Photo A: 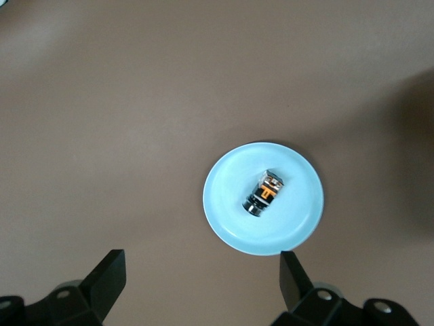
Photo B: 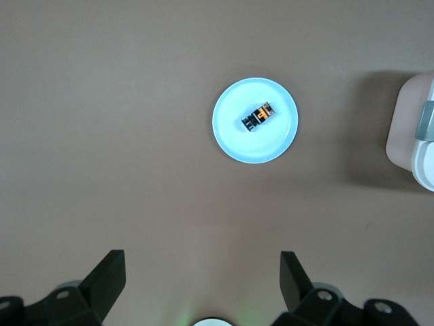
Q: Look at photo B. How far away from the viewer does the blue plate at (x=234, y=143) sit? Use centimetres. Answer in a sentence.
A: The camera is separated from the blue plate at (x=234, y=143) by 60 cm.
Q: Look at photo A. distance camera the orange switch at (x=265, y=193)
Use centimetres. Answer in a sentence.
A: Along the camera's viewing axis, the orange switch at (x=265, y=193) is 39 cm out.
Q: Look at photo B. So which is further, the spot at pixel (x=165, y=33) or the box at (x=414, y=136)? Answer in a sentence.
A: When the spot at pixel (x=165, y=33) and the box at (x=414, y=136) are compared by camera distance, the farther is the spot at pixel (x=165, y=33).
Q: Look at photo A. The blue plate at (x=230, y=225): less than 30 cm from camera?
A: No
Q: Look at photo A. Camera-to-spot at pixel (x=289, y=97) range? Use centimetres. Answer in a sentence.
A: The spot at pixel (x=289, y=97) appears at a camera distance of 39 cm.
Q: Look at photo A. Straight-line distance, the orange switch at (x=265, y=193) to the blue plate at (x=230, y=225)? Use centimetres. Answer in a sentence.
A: The vector from the orange switch at (x=265, y=193) to the blue plate at (x=230, y=225) has a length of 9 cm.
